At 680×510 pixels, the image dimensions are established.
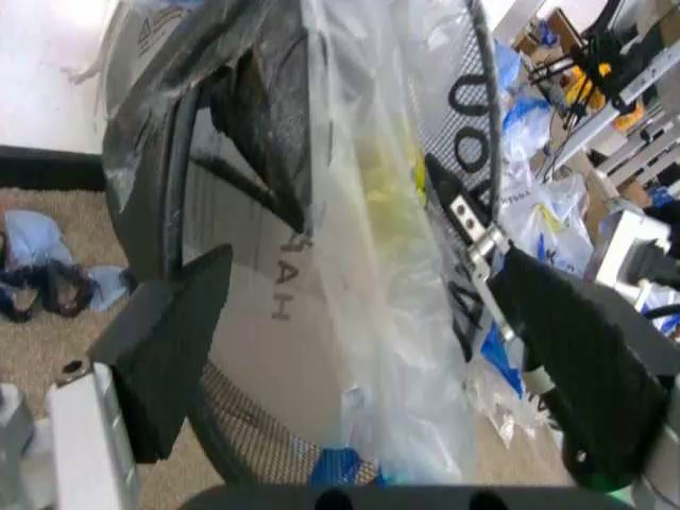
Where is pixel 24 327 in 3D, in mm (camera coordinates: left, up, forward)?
(344, -59, 376)

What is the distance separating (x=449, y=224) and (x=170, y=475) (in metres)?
0.37

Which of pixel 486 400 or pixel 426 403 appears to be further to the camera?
pixel 486 400

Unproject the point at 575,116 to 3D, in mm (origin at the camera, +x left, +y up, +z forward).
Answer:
(-2023, 895, 2949)

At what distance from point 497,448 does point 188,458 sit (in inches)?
24.85

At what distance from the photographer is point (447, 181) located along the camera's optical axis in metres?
0.26

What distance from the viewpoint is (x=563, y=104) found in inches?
119.77

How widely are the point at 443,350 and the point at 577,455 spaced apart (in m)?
0.11

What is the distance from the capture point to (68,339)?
395 mm

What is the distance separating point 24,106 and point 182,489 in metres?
0.36

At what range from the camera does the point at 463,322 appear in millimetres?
255

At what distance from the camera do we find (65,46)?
1.149 ft

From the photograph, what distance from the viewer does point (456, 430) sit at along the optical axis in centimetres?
20.0

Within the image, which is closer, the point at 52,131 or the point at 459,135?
the point at 459,135

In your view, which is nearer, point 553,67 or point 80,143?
point 80,143

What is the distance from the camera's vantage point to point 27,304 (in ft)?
1.25

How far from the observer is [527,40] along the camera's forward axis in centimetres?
311.2
